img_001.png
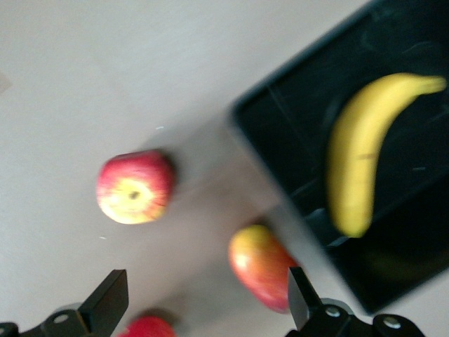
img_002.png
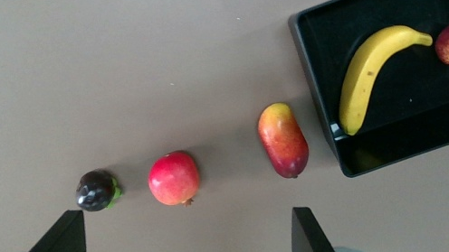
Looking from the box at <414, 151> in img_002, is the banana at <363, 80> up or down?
up

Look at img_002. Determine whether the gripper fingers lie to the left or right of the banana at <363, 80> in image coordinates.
left

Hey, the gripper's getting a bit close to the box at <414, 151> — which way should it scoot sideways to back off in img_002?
left

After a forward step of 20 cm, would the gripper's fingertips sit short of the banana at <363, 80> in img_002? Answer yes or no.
Yes

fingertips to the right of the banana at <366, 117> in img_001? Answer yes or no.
No

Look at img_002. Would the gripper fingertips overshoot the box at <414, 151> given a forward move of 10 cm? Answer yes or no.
No

